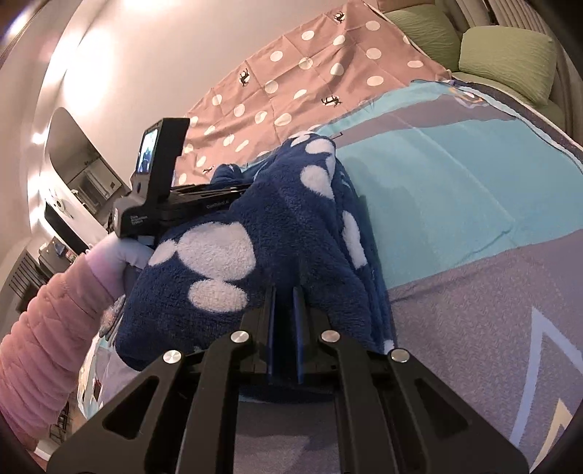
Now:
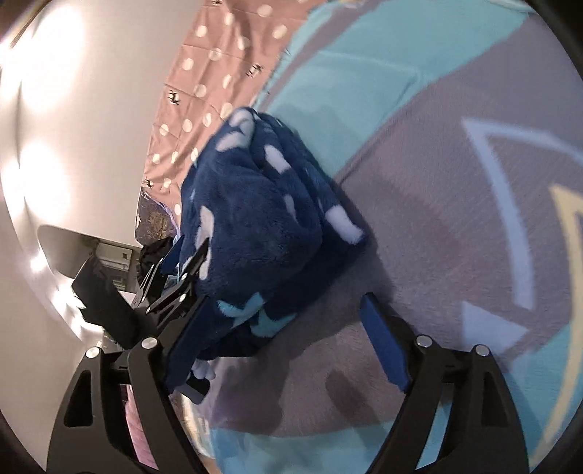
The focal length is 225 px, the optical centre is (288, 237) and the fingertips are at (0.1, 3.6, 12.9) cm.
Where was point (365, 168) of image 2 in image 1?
[427, 304]
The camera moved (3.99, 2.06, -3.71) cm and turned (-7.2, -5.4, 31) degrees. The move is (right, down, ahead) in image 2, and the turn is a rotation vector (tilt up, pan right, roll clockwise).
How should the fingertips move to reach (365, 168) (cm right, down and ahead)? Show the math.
Same point in image 1: (427, 304)
Lens distortion: too large to triangulate
Depth ~ 13.0 cm
Right of the camera ~ 4.8 cm
Down from the camera ~ -4.3 cm
From the fingertips = (right, down, depth) - fingertips = (4.8, -4.3, 13.0) - (0.1, 3.6, 12.9) = (4.7, -7.9, 0.1) cm
If I closed now, would that point be between the fingertips? no
